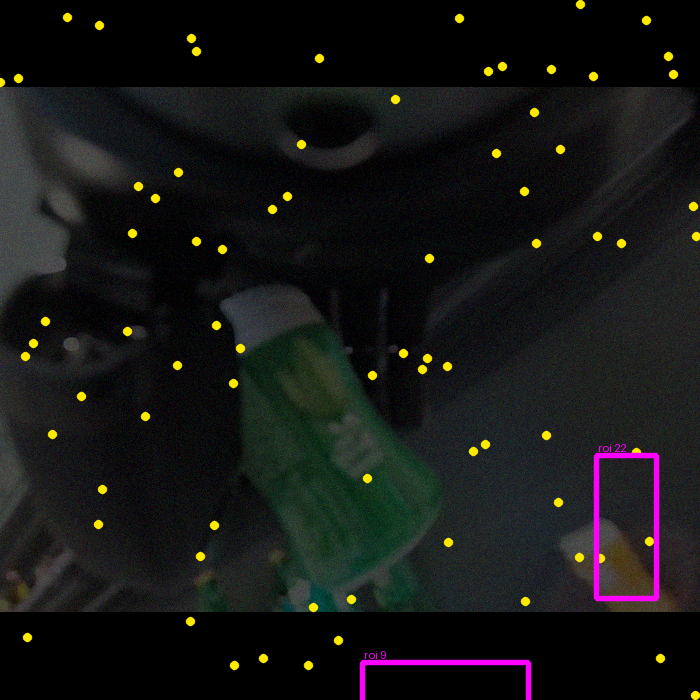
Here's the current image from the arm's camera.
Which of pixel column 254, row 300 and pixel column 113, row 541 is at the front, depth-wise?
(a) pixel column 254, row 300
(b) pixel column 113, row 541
(b) pixel column 113, row 541
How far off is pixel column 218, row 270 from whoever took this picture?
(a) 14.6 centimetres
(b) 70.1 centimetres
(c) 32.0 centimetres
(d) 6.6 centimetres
(d) 6.6 centimetres
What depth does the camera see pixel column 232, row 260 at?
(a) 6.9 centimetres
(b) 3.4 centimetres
(a) 6.9 centimetres
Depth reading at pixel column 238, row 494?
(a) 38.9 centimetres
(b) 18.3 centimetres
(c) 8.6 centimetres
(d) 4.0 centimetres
(c) 8.6 centimetres
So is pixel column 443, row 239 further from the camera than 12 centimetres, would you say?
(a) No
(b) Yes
(a) No
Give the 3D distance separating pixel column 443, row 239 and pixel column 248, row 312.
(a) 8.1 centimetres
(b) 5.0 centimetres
(b) 5.0 centimetres
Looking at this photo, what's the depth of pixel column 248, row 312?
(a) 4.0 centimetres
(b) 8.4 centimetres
(b) 8.4 centimetres
